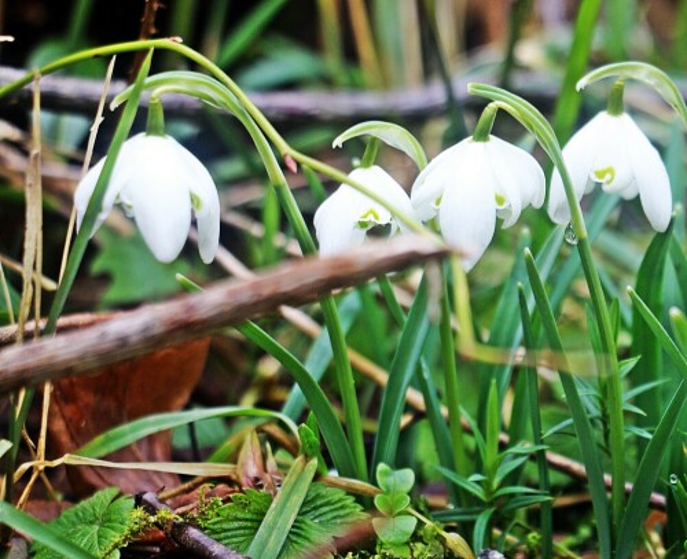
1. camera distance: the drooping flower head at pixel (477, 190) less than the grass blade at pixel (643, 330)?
Yes
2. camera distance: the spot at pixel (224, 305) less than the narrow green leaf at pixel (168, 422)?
Yes
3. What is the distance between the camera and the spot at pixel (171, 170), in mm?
Around 243 millimetres
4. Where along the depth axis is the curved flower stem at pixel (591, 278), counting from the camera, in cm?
Around 25.3 centimetres
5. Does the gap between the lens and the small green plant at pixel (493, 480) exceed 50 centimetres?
No
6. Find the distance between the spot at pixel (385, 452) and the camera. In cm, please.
Around 27.7 centimetres
